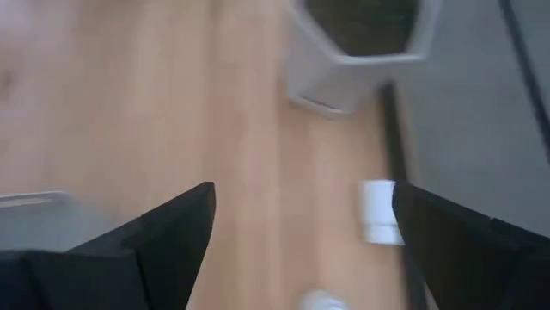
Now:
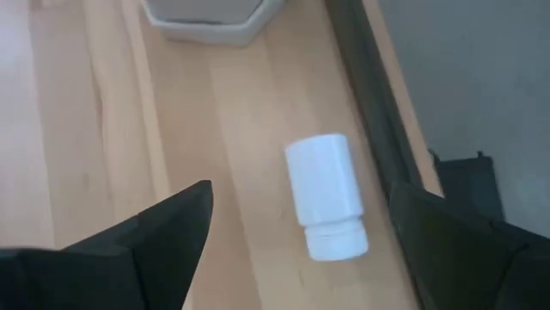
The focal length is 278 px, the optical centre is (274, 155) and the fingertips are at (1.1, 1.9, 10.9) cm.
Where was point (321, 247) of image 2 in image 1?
[373, 235]
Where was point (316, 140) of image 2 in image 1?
[373, 183]
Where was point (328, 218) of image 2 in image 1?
[377, 222]
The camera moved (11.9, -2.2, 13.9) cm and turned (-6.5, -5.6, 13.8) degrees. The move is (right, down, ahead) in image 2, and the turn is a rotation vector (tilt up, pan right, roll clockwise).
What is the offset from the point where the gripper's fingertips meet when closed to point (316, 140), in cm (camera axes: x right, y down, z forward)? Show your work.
Same point in image 1: (373, 183)
Lens distortion: small
Corrected for the turn = (373, 183) rotated by (6.5, 5.6, -13.8) degrees = (405, 123)
Shift in x = 405 − 316 = 89 px
Pixels from centre = 405 − 274 = 131 px
Depth = (focal length × move right − pixels from centre × move ahead) / shift = (278 × 11.9 − 131 × 13.9) / 89 = (3308.2 − 1820.9) / 89 = 1487.3 / 89 = 16.7 cm
Right of the camera = (x − centre x) × depth / focal length = (316 − 274) × 16.7 / 278 = 2.5 cm
Down from the camera = (y − centre y) × depth / focal length = (140 − 155) × 16.7 / 278 = -0.9 cm
From the fingertips = (right, down, depth) − fingertips = (2.5, -0.9, 16.7) − (1.1, 1.9, 10.9) = (1.4, -2.8, 5.8) cm
Between the fingers? no
